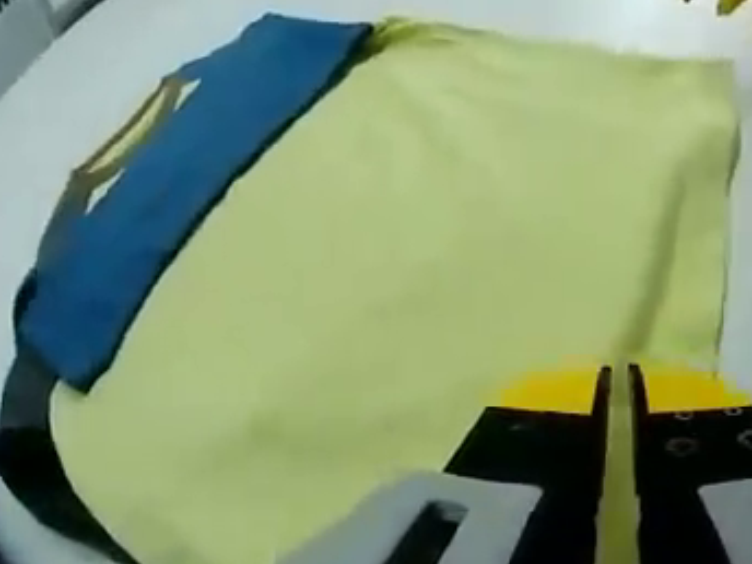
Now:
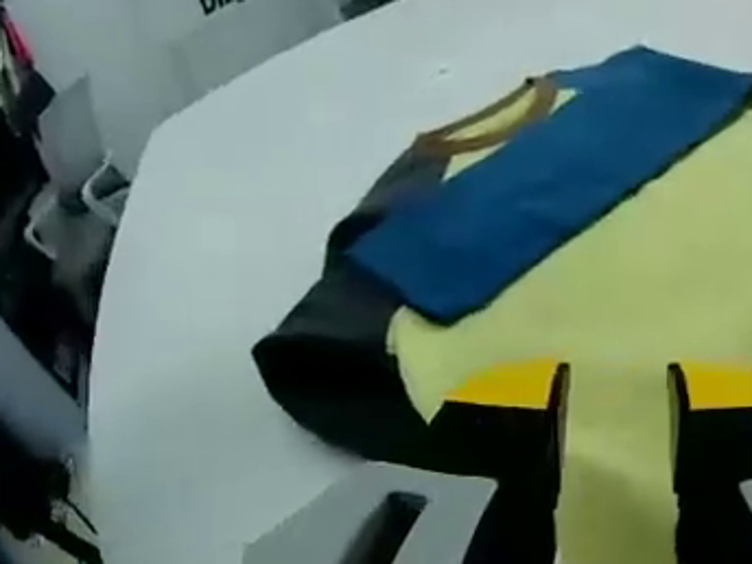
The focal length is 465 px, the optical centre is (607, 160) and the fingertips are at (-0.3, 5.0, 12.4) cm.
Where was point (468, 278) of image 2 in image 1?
[96, 334]
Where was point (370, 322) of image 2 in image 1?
[38, 405]
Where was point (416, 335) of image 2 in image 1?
[66, 411]
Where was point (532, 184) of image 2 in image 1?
[143, 207]
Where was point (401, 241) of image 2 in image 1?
[50, 306]
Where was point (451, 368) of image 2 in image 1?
[97, 441]
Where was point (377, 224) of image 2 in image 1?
[36, 290]
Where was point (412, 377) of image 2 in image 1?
[66, 459]
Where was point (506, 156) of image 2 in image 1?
[128, 178]
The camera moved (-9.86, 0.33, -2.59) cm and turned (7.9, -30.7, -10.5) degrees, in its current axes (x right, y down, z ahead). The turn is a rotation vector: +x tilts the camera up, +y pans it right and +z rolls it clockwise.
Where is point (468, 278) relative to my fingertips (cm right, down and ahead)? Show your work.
Same point in image 1: (96, 334)
Lens distortion: too large to triangulate
Depth by eye ≈ 22.7 cm
Right of the camera ≈ -7.1 cm
Down from the camera ≈ 6.1 cm
Offset = (right, down, depth) − fingertips = (-7.1, 6.1, 22.7) − (-0.3, 5.0, 12.4) = (-6.8, 1.1, 10.3) cm
Would the fingertips close on that exact spot? no
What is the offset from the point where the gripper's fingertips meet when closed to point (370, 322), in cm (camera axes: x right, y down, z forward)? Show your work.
Same point in image 1: (38, 405)
Lens distortion: too large to triangulate
Depth by eye ≈ 19.1 cm
Right of the camera ≈ -11.3 cm
Down from the camera ≈ 7.7 cm
Offset = (right, down, depth) − fingertips = (-11.3, 7.7, 19.1) − (-0.3, 5.0, 12.4) = (-11.0, 2.7, 6.7) cm
Would the fingertips close on that exact spot? no
